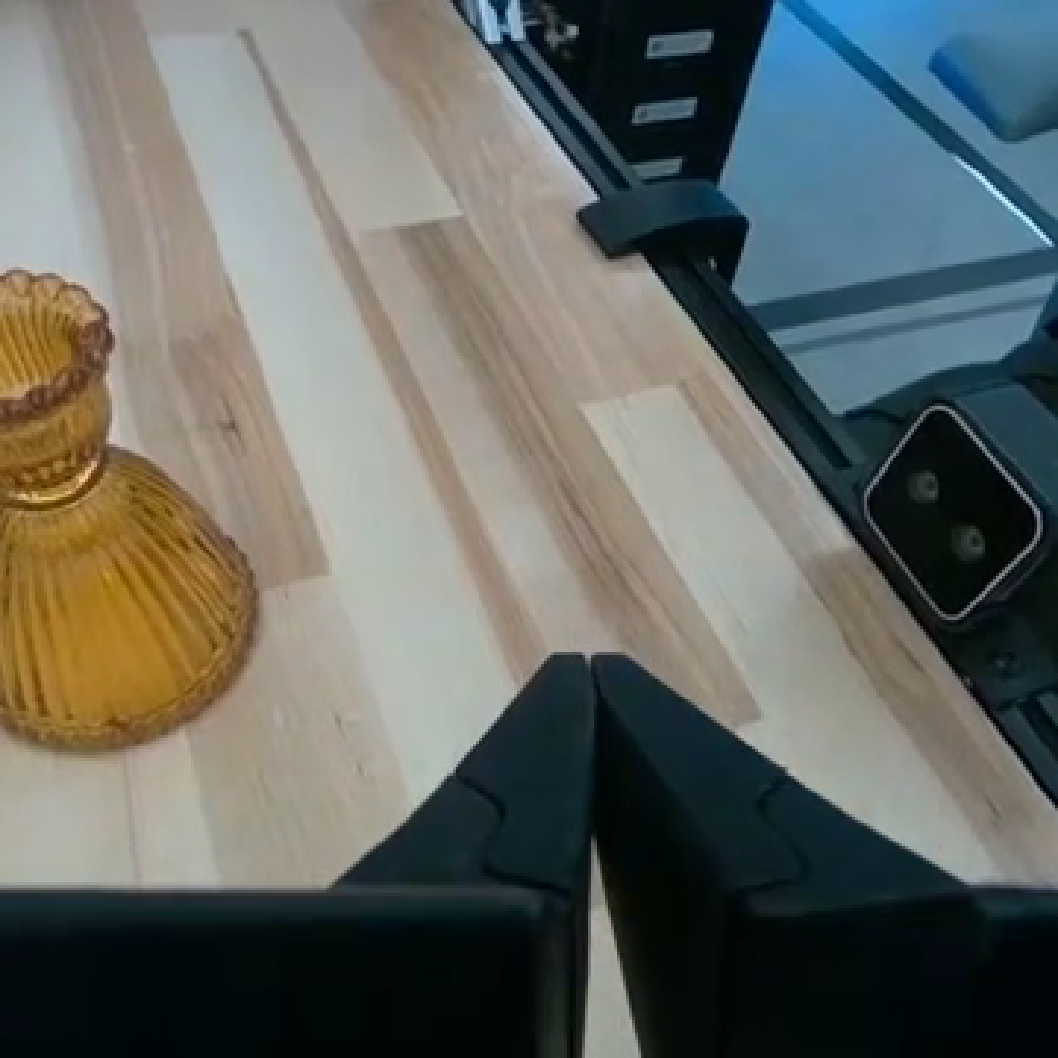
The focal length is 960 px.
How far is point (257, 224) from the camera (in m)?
0.353
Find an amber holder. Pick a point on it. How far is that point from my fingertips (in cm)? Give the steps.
Where the fingertips would meet: pixel (594, 705), depth: about 11.0 cm
Amber holder: pixel (60, 559), depth: about 20.4 cm
Ahead = object depth - fingertip depth = 20.4 - 11.0 = 9.4 cm
Right of the fingertips: about -10.6 cm
Down from the fingertips: about -1.5 cm
Total distance = sqrt(ahead^2 + right^2 + down^2) = sqrt(9.4^2 + (-10.6)^2 + (-1.5)^2) = 14.2 cm
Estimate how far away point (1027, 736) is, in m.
0.242
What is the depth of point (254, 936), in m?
0.035
